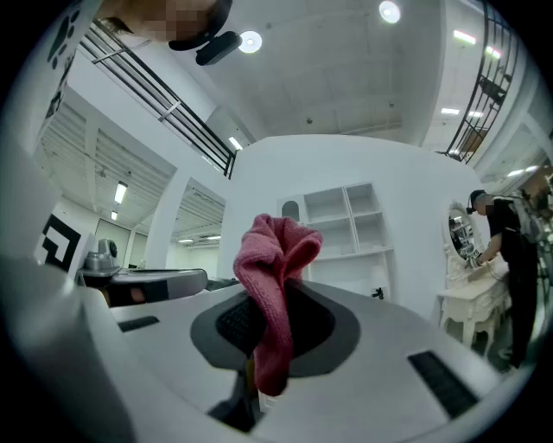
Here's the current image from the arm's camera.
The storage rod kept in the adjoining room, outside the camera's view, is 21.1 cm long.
(1) the spot at pixel (364, 139) further than 1 m from cam
Solution: Yes
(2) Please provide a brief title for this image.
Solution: Gripper Holding a Cloth Indoors
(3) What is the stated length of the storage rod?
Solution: 21.1 cm
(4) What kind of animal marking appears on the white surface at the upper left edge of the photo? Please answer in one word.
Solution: Pawprint
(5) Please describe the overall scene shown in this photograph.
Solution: A wide-angle view shows a gripper with a crumpled pinkish-red cloth in a bright, white-walled interior. Empty white shelves stand in the background, and black railings are visible higher up on both sides. At the right, a person in dark clothing and a cap stands beside an ornate white dressing table with a mirror.
(6) From the camera's point of view, which is nearer: the spot at pixel (180, 118) or the cloth near (275, 285)?
Solution: cloth near (275, 285)
